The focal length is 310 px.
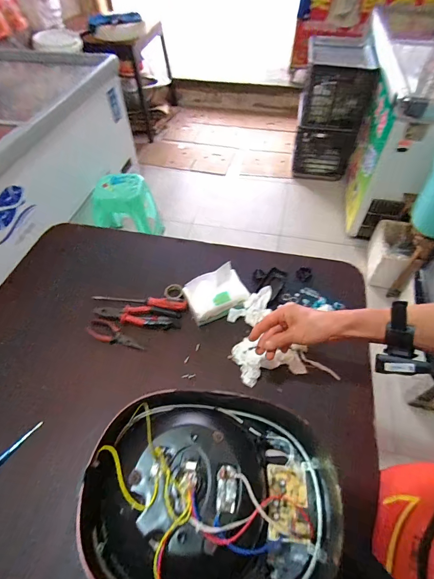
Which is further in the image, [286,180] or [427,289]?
[286,180]

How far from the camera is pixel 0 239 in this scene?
125.2 cm

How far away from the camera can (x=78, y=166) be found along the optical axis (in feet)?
6.575

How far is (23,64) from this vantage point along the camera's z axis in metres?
2.099

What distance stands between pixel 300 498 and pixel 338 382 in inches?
10.15

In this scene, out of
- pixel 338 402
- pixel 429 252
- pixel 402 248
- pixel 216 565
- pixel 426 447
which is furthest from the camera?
pixel 402 248

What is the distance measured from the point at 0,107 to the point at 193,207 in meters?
1.331

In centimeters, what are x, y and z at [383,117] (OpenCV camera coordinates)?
(86.4, -89.3, 162.8)

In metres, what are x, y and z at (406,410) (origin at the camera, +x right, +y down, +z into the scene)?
(0.795, 0.508, 1.299)

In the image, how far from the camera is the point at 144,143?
2.659m

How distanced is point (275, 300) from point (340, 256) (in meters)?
1.239

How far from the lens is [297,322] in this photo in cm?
51.1

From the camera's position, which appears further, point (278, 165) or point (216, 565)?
point (278, 165)

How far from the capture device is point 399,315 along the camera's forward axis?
44.9 centimetres

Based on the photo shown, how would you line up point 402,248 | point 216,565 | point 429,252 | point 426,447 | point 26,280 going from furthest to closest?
point 402,248, point 429,252, point 426,447, point 26,280, point 216,565

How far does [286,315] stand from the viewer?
0.529m

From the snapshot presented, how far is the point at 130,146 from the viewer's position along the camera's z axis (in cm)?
217.0

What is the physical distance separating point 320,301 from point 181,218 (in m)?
1.457

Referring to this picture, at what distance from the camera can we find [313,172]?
7.388ft

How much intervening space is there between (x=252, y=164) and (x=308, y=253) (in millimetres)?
922

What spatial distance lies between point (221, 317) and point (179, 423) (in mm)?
339

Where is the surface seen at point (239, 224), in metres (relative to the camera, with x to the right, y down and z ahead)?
(0.151, -0.441, 2.142)

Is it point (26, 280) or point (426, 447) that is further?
point (426, 447)
